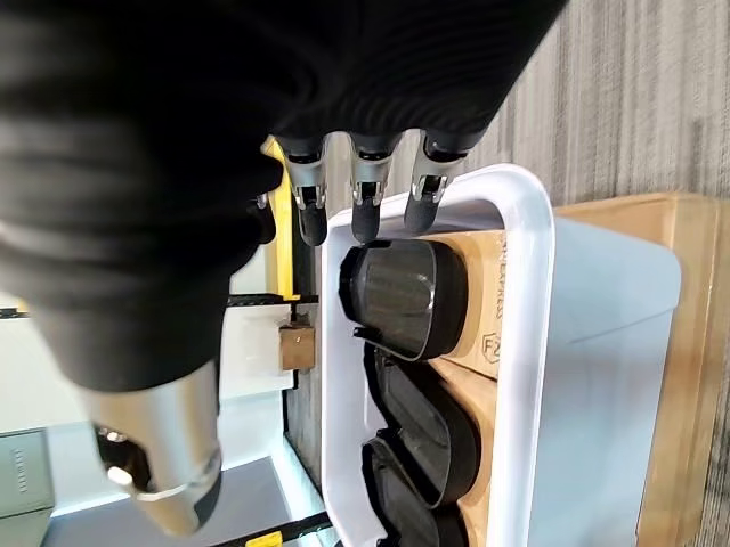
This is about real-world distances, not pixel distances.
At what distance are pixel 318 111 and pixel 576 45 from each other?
0.87 meters

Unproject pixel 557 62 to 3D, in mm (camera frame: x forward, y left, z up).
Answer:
(727, -420, 460)

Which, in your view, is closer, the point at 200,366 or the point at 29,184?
the point at 29,184

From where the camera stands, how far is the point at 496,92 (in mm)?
78

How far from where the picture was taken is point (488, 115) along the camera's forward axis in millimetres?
86

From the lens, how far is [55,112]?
0.04 metres

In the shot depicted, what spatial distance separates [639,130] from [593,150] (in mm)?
77

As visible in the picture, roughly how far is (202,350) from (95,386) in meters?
0.02

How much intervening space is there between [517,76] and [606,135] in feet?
2.50

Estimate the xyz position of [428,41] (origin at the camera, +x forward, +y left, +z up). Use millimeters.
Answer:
(61, -14, 42)

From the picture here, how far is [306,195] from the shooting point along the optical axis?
0.16 m

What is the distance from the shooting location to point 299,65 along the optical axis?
54mm

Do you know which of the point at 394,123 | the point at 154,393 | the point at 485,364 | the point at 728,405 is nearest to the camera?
the point at 154,393

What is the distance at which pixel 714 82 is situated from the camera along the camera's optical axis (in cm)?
51.2

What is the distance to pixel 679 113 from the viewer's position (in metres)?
0.56

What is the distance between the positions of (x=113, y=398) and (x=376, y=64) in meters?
0.07

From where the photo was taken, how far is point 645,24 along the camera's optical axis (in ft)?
1.92

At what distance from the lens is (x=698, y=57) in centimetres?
52.6

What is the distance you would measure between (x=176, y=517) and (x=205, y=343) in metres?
0.04

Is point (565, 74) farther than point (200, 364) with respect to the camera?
Yes

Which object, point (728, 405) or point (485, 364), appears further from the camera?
point (728, 405)

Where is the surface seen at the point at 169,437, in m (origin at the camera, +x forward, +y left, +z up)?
(0.069, 0.034, -0.028)

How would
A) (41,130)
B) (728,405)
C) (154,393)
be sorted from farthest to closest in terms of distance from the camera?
1. (728,405)
2. (154,393)
3. (41,130)
